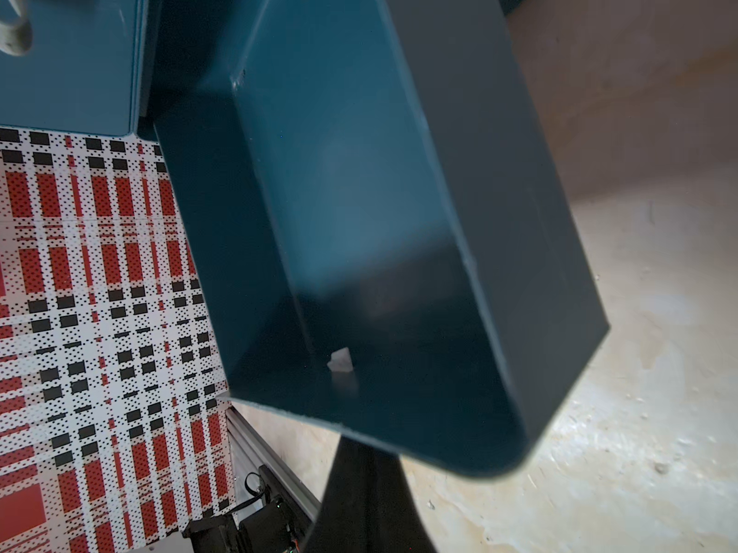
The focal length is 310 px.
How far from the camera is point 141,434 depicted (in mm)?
609

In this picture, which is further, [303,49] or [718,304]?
[303,49]

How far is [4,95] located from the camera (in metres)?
0.12

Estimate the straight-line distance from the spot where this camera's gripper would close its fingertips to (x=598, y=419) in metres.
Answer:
0.13

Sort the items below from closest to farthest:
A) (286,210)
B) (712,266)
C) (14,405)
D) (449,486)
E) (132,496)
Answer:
(712,266) < (286,210) < (449,486) < (14,405) < (132,496)

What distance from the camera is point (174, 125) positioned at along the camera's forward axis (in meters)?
0.18

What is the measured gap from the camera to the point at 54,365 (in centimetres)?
52.5

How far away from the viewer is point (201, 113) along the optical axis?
0.634 feet

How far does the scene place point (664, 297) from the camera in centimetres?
13.4

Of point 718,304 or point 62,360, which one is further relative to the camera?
point 62,360

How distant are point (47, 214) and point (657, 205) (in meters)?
0.78

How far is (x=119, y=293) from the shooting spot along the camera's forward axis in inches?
22.91

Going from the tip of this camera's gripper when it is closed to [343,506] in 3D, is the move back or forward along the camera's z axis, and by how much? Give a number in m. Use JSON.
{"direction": "back", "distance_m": 0.032}

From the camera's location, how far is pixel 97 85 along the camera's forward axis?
0.14 m

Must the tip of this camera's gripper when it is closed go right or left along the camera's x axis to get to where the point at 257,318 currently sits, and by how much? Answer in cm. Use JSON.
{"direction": "left", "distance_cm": 6.8}

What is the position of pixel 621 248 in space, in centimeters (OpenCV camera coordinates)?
(11.4, -1.2, 14.3)

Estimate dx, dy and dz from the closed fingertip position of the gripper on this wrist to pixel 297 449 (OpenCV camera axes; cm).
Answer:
(-9.6, 17.1, 32.8)

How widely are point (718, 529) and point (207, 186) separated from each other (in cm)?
28.9

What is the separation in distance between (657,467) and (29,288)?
2.583 feet

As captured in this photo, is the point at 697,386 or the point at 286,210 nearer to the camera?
the point at 697,386

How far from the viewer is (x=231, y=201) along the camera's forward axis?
0.20 metres

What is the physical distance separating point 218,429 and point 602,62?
0.83 metres

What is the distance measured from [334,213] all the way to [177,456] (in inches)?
29.07

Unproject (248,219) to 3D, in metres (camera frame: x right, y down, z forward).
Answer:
(-0.079, -0.035, 0.200)

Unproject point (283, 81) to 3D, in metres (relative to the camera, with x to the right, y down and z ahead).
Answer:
(-0.047, -0.100, 0.167)

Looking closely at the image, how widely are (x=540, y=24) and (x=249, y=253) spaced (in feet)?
0.64

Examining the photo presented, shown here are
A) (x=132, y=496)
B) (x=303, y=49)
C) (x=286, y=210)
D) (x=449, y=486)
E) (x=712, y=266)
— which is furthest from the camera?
(x=132, y=496)
